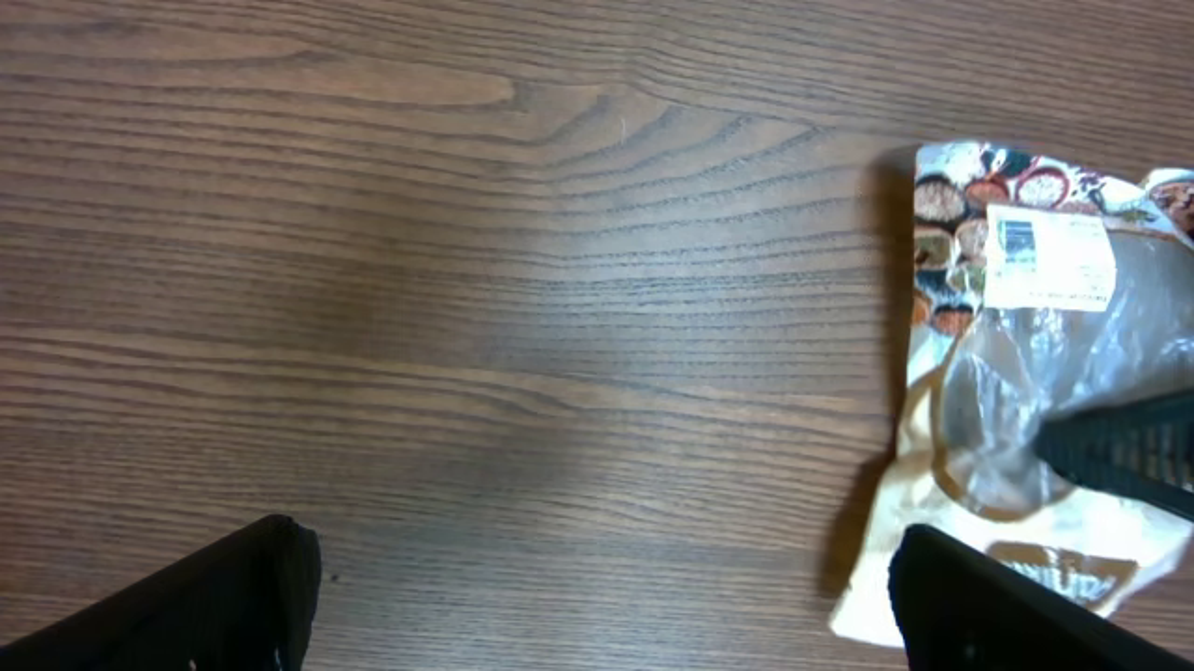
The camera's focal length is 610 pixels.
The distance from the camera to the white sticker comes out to 25.3 cm.
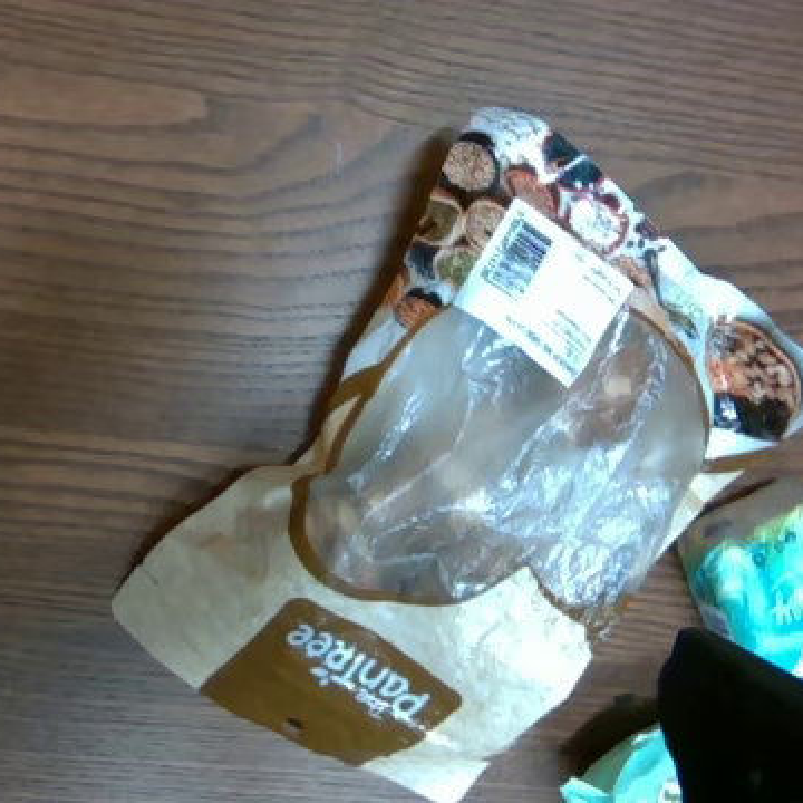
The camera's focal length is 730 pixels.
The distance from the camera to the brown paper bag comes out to 23.1 cm.
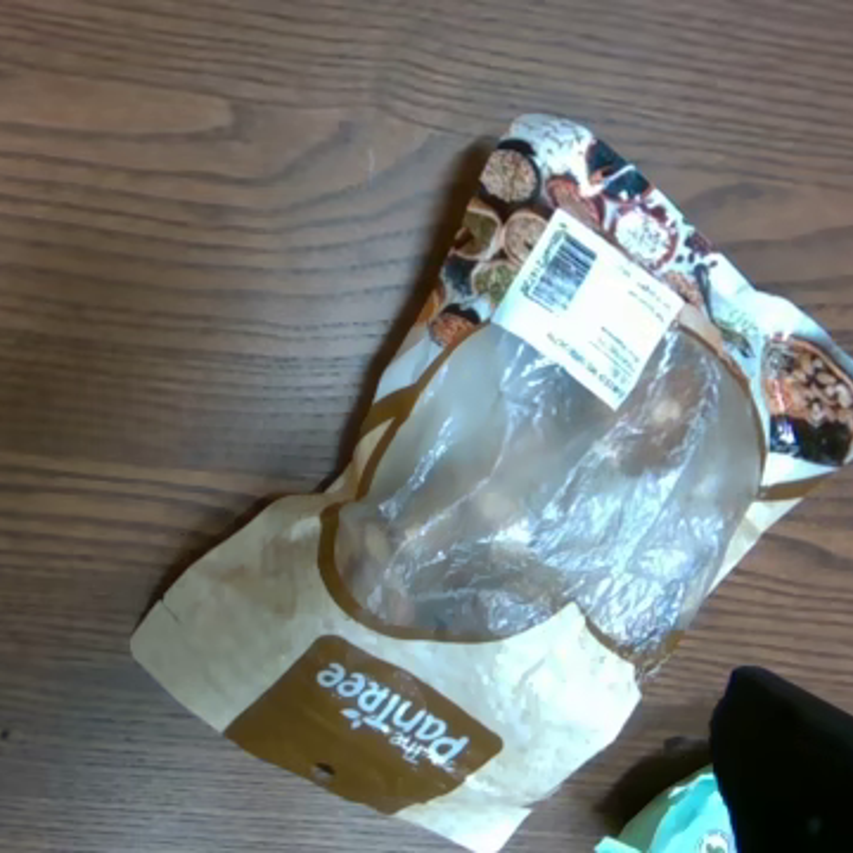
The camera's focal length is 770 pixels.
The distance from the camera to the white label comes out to 21.7 cm.
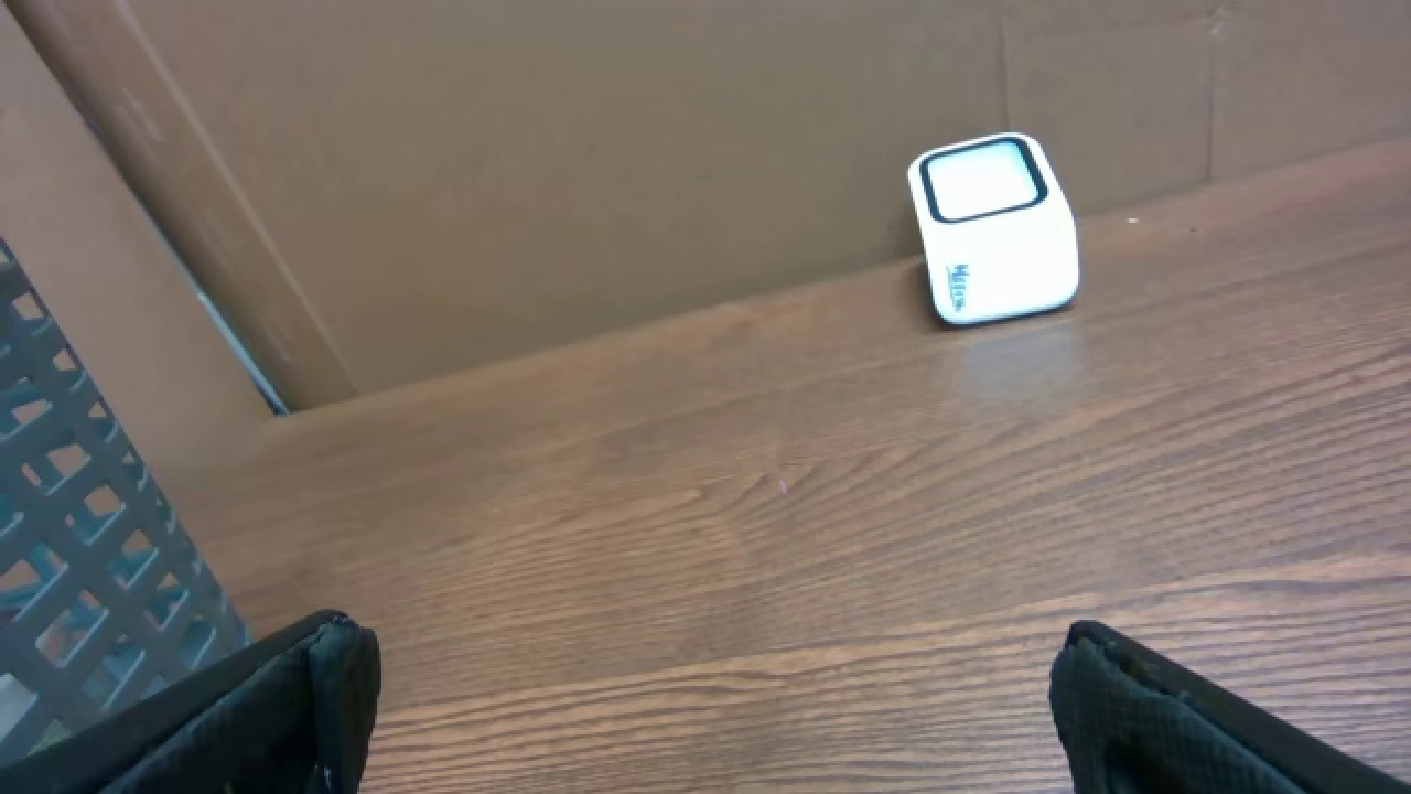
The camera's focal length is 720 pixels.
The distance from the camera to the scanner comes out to 44.5 cm.
